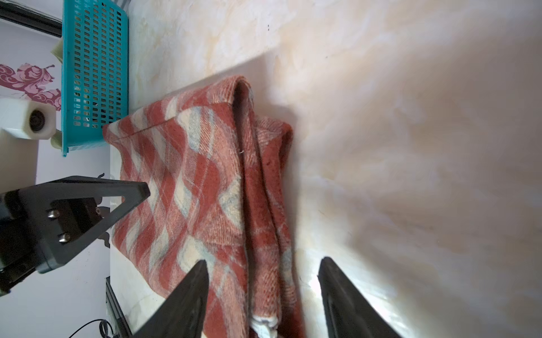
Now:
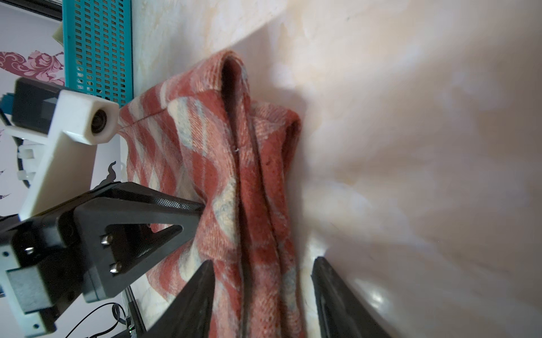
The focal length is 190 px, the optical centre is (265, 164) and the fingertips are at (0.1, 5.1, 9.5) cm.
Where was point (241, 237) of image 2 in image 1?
[246, 225]
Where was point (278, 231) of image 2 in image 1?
[276, 218]
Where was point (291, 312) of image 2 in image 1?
[288, 285]
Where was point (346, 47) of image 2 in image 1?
[325, 78]
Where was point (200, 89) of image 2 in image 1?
[215, 101]
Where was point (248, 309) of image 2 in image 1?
[252, 287]
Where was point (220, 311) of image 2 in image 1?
[225, 293]
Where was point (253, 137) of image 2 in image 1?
[256, 143]
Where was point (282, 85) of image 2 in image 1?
[277, 103]
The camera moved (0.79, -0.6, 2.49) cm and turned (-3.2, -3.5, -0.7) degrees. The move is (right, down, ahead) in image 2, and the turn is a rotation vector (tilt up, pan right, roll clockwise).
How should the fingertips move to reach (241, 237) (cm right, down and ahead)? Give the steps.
Same point in image 1: (246, 225)
Lens distortion: small
Without the rotation = (246, 225) rotated by (3.2, 3.5, 0.7) degrees = (257, 213)
Parallax in y = 213 − 237 = -24 px
Pixels from centre = 213 − 164 = 49 px
Depth = (focal length × move down − pixels from centre × move ahead) / parallax = (190 × (-0.6) − 49 × 2.49) / (-24) = (-114 − 122.01) / (-24) = -236.01 / (-24) = 9.8 cm
Right of the camera ≈ -1.2 cm
Down from the camera ≈ 3.5 cm
From the fingertips = (right, down, depth) − fingertips = (-1.2, 3.5, 9.8) − (0.1, 5.1, 9.5) = (-1.3, -1.6, 0.3) cm
Is that point where the fingertips would close? maybe
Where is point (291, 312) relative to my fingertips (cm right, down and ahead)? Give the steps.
Same point in image 1: (288, 285)
Lens distortion: small
Without the rotation = (288, 285) rotated by (3.2, 3.5, 0.7) degrees = (298, 272)
Parallax in y = 272 − 312 = -40 px
Pixels from centre = 272 − 164 = 108 px
Depth = (focal length × move down − pixels from centre × move ahead) / parallax = (190 × (-0.6) − 108 × 2.49) / (-40) = (-114 − 268.92) / (-40) = -382.92 / (-40) = 9.6 cm
Right of the camera ≈ 1.3 cm
Down from the camera ≈ 7.0 cm
From the fingertips = (right, down, depth) − fingertips = (1.3, 7.0, 9.6) − (0.1, 5.1, 9.5) = (1.2, 1.9, 0.1) cm
Is that point where the fingertips would close? maybe
